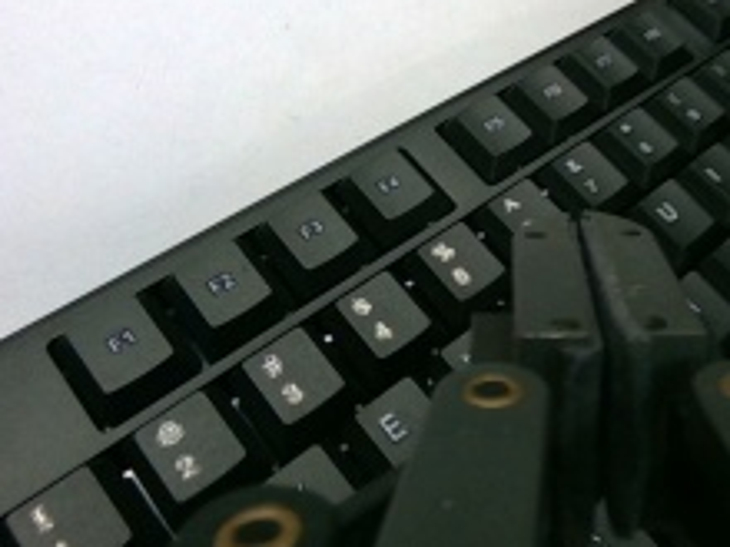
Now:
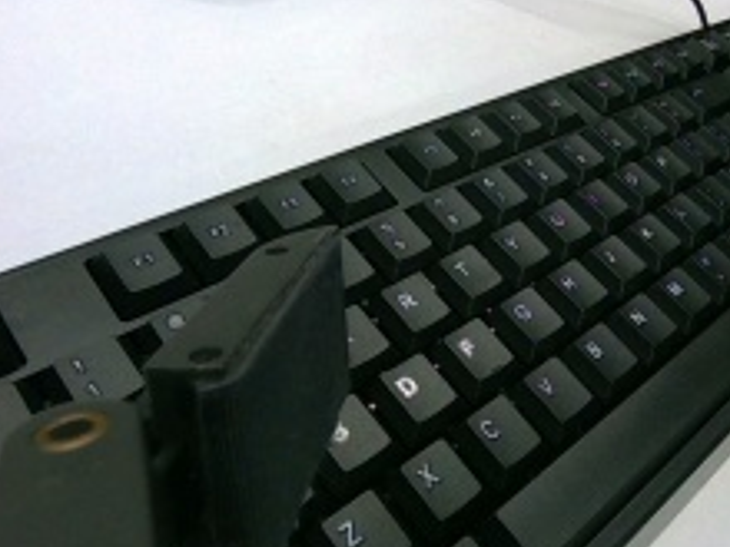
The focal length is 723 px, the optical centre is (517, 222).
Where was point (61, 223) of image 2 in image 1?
[33, 261]
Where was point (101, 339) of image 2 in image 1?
[71, 468]
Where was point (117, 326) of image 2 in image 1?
[94, 442]
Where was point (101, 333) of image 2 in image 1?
[71, 456]
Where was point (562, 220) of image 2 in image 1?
[674, 212]
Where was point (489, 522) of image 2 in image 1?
out of view
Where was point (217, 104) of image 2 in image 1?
[220, 66]
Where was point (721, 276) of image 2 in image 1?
out of view
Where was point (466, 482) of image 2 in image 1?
out of view
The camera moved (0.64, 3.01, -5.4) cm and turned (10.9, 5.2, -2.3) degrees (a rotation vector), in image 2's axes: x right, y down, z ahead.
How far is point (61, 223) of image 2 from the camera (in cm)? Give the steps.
In image 1: (33, 261)
Lens distortion: small
Corrected for the turn = (33, 261) rotated by (-10.9, -5.2, 2.3) degrees = (-88, 387)
Disparity in y = 387 − 223 = 164 px
Pixels from centre = 387 − 222 = 165 px
Depth = (focal length × move down − pixels from centre × move ahead) / disparity = (723 × 3.01 − 165 × (-5.4)) / 164 = (2176.23 − (-891)) / 164 = 3067.23 / 164 = 18.7 cm
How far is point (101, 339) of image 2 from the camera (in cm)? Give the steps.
In image 1: (71, 468)
Lens distortion: small
Corrected for the turn = (71, 468) rotated by (-10.9, -5.2, 2.3) degrees = (-87, 635)
Disparity in y = 635 − 339 = 296 px
Pixels from centre = 635 − 222 = 413 px
Depth = (focal length × move down − pixels from centre × move ahead) / disparity = (723 × 3.01 − 413 × (-5.4)) / 296 = (2176.23 − (-2230.2)) / 296 = 4406.43 / 296 = 14.9 cm
